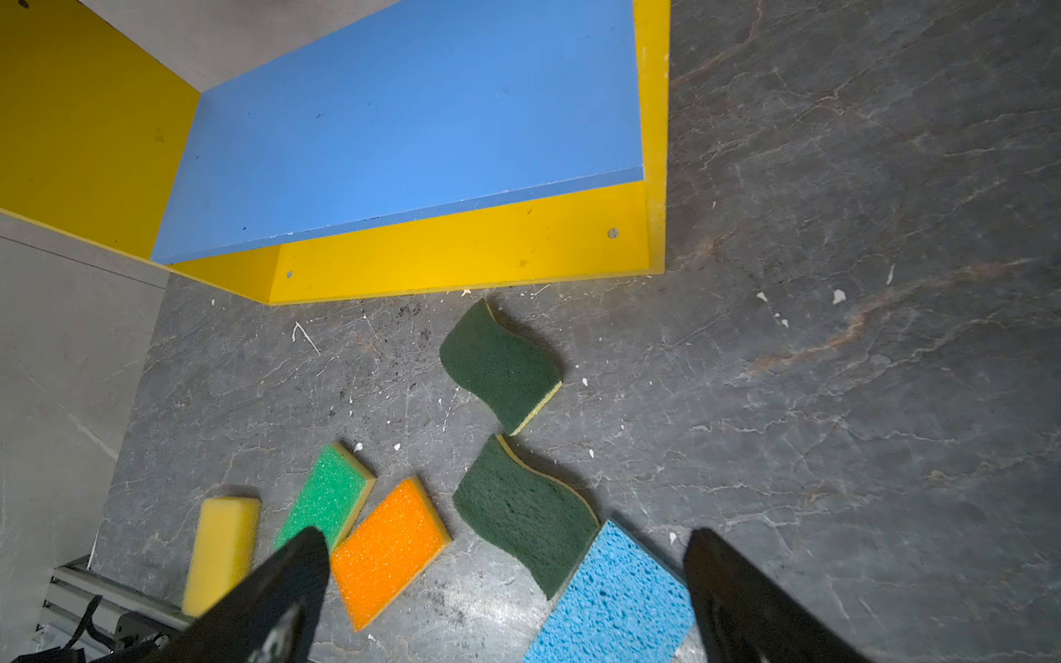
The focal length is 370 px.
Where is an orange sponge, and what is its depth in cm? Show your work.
Location: (399, 540)
Opposite edges: (341, 596), (433, 505)
Span in the image = √((433 - 341)² + (596 - 505)²) = 129 px
Actual span ≈ 11.9 cm
Depth = focal length · actual span / span in the image = 370 · 11.9 / 129 = 34.1 cm
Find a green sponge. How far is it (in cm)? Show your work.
Location: (495, 362)
Opposite edges: (456, 324), (540, 408)
Span in the image = √((540 - 456)² + (408 - 324)²) = 119 px
Actual span ≈ 11.3 cm
Depth = focal length · actual span / span in the image = 370 · 11.3 / 119 = 35.1 cm
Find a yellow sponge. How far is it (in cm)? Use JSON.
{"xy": [222, 553], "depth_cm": 41.0}
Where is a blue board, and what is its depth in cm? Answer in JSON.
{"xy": [451, 106], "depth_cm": 26.9}
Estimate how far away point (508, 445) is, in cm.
33.3
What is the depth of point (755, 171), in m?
0.32
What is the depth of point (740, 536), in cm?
26.2
